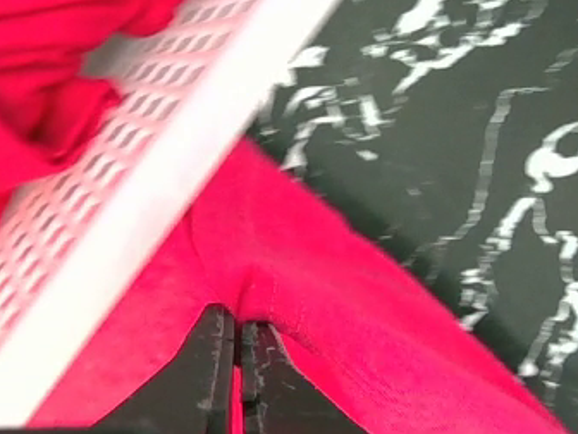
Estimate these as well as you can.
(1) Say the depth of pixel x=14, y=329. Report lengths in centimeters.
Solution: In camera coordinates, pixel x=14, y=329 has a depth of 14.2 cm.
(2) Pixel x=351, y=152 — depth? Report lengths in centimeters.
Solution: The camera sees pixel x=351, y=152 at a depth of 27.3 cm.
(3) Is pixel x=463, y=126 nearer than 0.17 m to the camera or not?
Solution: no
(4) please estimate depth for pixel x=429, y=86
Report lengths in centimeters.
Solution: Looking through the camera, pixel x=429, y=86 is about 28.1 cm away.
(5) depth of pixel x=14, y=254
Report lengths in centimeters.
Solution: The depth of pixel x=14, y=254 is 17.7 cm.
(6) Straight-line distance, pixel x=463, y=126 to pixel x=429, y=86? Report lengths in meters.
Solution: A straight line from pixel x=463, y=126 to pixel x=429, y=86 would be 0.023 m long.
